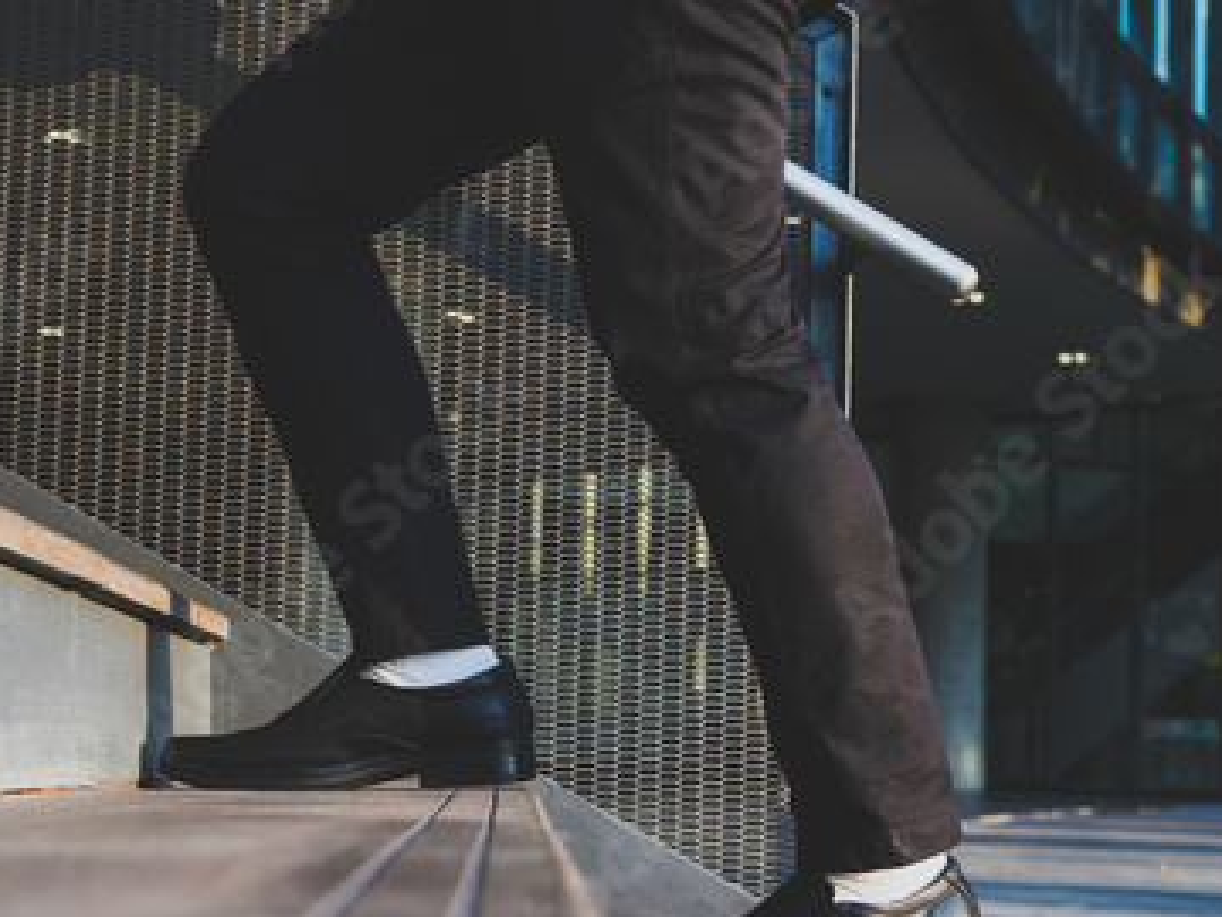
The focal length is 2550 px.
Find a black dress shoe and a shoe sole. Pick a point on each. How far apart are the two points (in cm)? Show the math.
Black dress shoe: at (371, 738), depth: about 198.5 cm
Shoe sole: at (378, 769), depth: about 199.3 cm
Offset across the image: about 2.5 cm
Depth offset = 199.3 - 198.5 = 0.8 cm
Straight-line distance = sqrt(offset across the image^2 + depth offset^2) = sqrt(2.5^2 + 0.8^2) = 2.6 cm
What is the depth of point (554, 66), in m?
1.72
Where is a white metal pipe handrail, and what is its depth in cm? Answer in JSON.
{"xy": [880, 232], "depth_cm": 245.6}
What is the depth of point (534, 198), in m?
2.84
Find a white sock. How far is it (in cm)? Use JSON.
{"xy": [432, 667], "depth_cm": 200.0}
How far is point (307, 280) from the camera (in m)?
2.00
